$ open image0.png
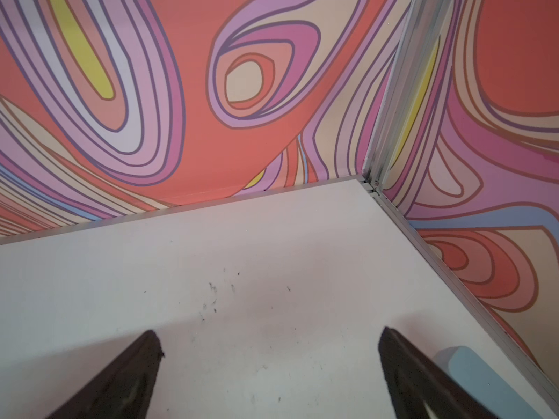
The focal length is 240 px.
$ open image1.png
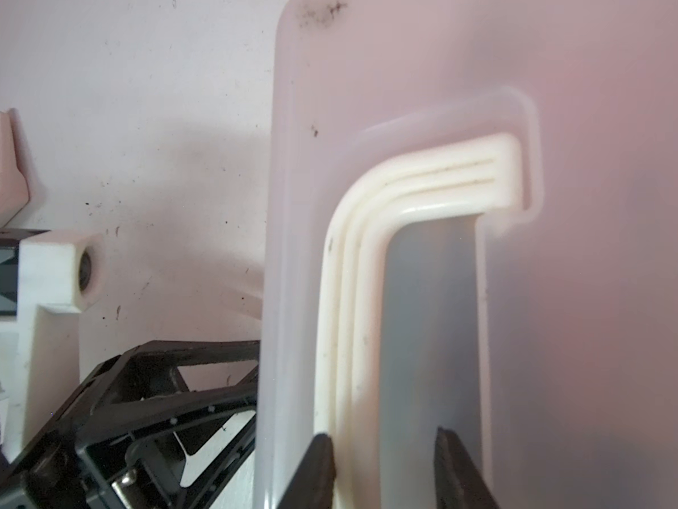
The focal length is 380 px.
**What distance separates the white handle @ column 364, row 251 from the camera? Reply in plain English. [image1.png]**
The photo places the white handle @ column 364, row 251 at a depth of 4.0 inches.

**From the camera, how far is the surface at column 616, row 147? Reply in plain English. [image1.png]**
The scene depth at the surface at column 616, row 147 is 3.2 inches.

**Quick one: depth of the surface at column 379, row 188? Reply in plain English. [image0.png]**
From the lens, the surface at column 379, row 188 is about 20.7 inches away.

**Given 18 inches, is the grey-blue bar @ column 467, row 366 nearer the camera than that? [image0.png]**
yes

